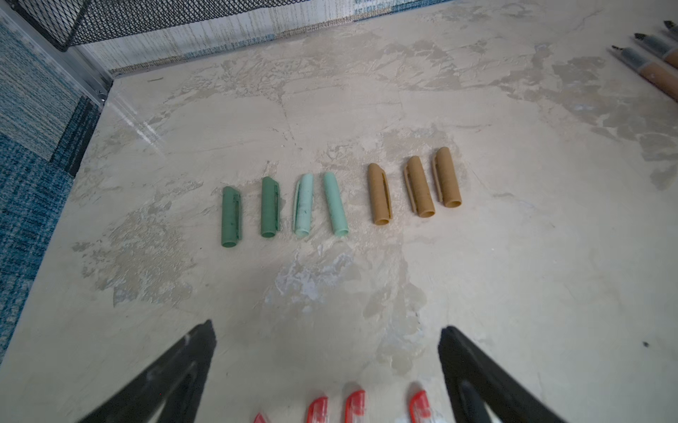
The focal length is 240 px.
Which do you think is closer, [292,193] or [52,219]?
[292,193]

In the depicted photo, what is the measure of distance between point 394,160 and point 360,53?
0.599 ft

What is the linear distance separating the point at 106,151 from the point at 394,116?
356 mm

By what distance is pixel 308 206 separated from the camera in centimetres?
21.6

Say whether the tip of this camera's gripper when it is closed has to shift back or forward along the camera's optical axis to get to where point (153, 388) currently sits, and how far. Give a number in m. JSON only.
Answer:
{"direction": "back", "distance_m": 0.028}

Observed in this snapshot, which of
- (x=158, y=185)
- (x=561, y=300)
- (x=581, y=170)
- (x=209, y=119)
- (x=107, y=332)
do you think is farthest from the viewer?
(x=209, y=119)

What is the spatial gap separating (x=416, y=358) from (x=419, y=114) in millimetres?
226

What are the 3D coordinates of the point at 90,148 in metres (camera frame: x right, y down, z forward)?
(-0.299, -0.067, 0.303)

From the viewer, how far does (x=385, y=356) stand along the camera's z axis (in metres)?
0.167

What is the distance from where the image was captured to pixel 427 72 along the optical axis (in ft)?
0.984

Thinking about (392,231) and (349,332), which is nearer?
(349,332)

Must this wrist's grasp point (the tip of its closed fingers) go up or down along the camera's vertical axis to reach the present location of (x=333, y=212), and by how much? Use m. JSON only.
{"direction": "up", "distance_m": 0.044}

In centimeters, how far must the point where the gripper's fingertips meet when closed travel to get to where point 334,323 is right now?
9.3

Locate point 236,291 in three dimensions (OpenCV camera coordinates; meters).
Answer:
(-0.075, 0.068, 0.199)

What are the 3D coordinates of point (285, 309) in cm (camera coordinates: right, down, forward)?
(-3.2, 7.8, 18.9)

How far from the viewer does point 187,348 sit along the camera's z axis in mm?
82

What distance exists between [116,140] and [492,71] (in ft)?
1.568

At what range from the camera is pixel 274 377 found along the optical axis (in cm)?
16.9

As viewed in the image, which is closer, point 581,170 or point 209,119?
point 581,170

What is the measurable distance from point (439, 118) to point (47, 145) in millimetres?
508

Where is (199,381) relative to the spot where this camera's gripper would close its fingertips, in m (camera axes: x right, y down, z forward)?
(-0.046, 0.011, -0.005)

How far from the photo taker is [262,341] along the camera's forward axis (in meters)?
0.180

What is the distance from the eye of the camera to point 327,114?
28.5cm

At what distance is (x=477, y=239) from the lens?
19.8 cm

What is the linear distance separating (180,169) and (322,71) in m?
0.215

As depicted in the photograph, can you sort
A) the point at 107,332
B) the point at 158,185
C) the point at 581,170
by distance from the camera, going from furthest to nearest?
the point at 158,185 → the point at 581,170 → the point at 107,332

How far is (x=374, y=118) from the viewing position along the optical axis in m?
0.273
